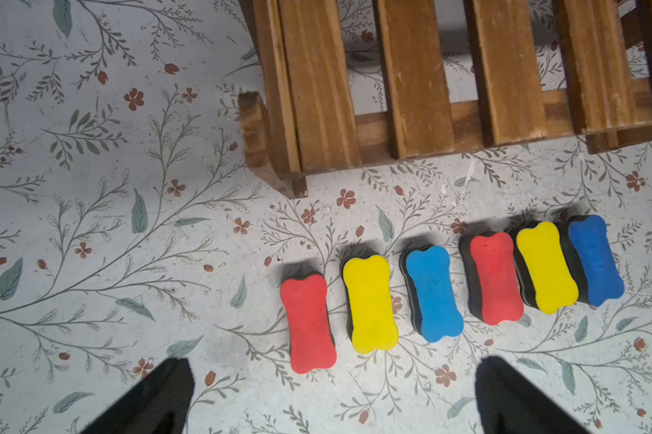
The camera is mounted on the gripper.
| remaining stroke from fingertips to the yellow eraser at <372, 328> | 10.9 centimetres. |
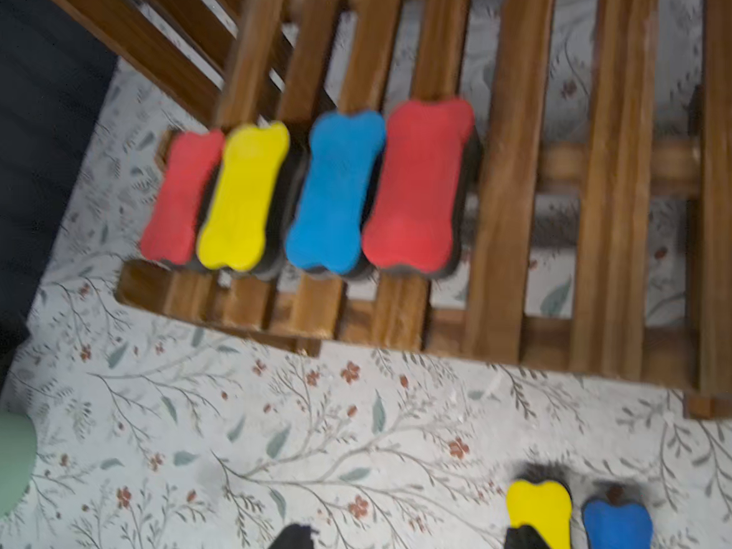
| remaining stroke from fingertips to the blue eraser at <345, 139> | 14.1 centimetres. |
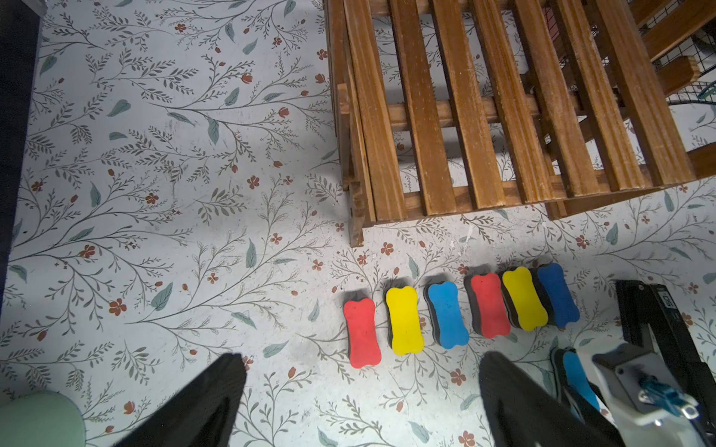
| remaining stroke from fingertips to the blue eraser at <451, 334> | 14.6 centimetres. |
